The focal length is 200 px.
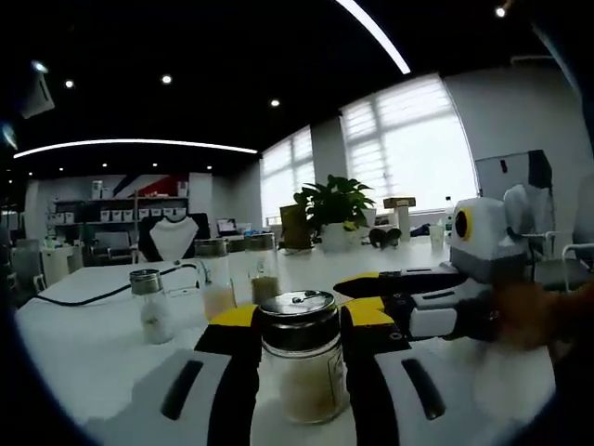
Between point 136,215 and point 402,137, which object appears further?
point 136,215

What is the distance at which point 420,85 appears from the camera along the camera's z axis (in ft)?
5.718

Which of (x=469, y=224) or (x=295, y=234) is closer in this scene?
(x=469, y=224)

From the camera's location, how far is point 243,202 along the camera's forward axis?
196.43 inches

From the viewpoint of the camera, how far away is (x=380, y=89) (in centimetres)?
215.6

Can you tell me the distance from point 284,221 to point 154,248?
79.5 centimetres

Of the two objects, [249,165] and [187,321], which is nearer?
[187,321]

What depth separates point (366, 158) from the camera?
8.175ft

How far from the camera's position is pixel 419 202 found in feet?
6.558

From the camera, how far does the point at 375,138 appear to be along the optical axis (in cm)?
235.7

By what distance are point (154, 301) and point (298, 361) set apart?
0.623 ft

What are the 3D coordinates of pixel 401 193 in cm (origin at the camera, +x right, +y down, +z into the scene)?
(120.4, -33.2, 216.9)

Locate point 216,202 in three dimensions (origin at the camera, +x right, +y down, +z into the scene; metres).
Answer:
(-2.361, -0.511, 4.945)

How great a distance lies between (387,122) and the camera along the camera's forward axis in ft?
7.194

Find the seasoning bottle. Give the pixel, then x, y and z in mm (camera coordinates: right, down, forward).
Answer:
(301,358), at (-1, 70, 82)

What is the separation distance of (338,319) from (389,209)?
200.2 centimetres

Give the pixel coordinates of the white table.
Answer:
[93,362]

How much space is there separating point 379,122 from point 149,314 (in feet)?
9.355

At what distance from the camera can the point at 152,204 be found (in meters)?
3.739
